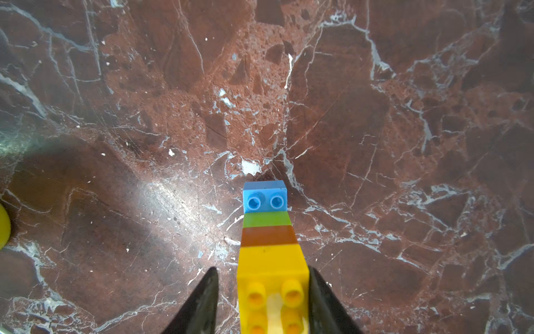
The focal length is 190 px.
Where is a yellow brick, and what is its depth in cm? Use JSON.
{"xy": [273, 273], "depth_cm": 8.2}
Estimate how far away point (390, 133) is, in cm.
18.6
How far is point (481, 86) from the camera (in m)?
0.179
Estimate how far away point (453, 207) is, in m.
0.205
